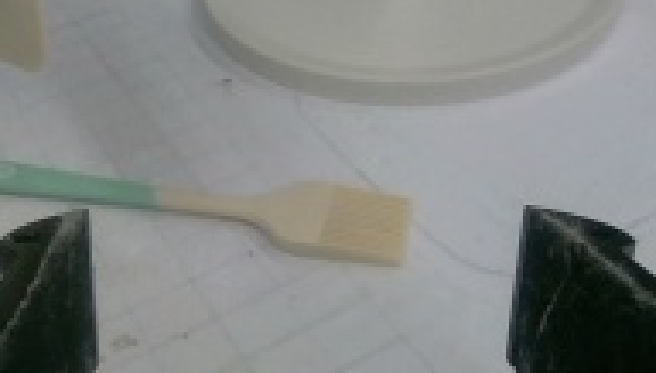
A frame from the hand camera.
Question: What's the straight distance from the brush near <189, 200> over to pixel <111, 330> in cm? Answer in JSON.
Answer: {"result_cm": 6.1}

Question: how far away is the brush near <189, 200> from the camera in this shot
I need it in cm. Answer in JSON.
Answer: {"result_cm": 27.9}

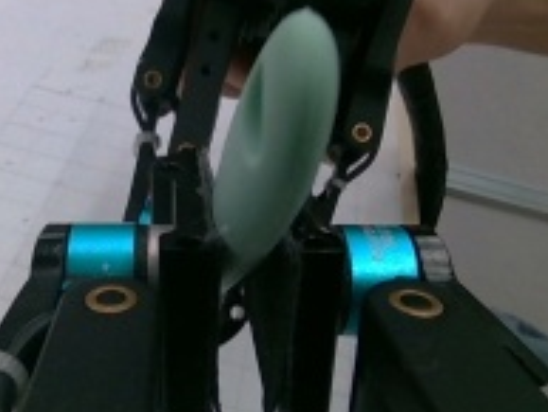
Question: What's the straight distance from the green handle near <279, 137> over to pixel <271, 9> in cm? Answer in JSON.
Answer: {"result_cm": 11.1}

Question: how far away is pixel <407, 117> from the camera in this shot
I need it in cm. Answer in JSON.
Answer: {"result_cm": 44.8}

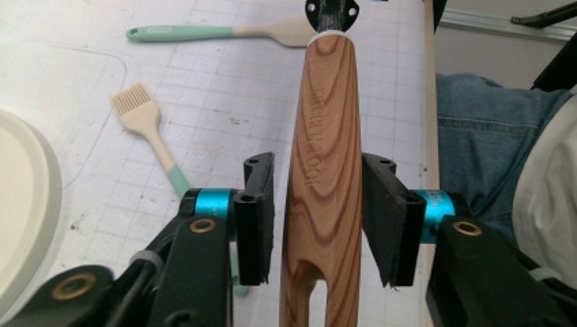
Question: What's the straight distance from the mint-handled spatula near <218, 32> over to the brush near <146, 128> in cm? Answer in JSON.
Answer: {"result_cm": 12.0}

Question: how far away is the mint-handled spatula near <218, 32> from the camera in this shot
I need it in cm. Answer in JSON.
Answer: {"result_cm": 28.8}

